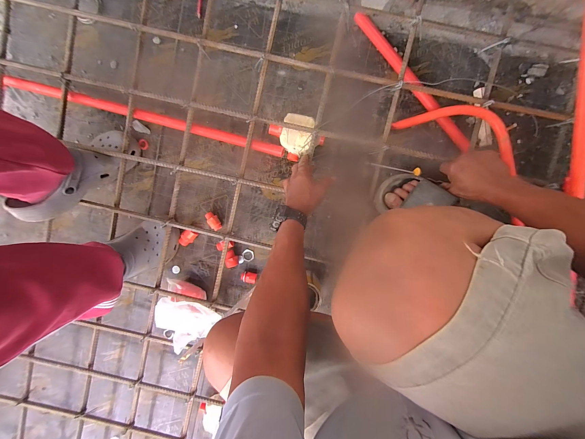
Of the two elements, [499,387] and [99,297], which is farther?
[99,297]

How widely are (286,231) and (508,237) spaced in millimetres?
303

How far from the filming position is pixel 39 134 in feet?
1.614

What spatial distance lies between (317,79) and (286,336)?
59.7cm

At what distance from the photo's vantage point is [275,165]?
651 millimetres

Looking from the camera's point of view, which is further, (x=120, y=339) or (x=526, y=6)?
(x=120, y=339)

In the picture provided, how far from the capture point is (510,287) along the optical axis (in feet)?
0.542

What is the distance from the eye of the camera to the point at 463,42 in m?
0.600

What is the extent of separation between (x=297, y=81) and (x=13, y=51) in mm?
793

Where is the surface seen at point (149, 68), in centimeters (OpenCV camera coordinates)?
(-37.9, -40.0, 65.3)

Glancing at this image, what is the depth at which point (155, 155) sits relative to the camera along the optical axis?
670 mm

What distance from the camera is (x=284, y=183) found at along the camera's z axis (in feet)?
1.913

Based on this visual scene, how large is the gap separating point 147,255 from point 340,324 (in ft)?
1.957

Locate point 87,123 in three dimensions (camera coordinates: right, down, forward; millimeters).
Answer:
(-566, -264, 680)

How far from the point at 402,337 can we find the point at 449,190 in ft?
1.558

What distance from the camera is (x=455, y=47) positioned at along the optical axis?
1.944ft

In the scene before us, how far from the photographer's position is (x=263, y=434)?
0.741 feet

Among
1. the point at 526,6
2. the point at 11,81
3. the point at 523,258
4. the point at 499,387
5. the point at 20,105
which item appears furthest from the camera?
the point at 20,105

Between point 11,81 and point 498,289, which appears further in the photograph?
point 11,81

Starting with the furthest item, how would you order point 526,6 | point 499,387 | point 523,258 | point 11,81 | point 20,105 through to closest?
point 20,105, point 11,81, point 526,6, point 523,258, point 499,387

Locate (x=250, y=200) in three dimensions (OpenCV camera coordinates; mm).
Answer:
(-114, -50, 663)

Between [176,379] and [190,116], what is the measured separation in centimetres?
72.2

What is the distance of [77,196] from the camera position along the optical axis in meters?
0.592
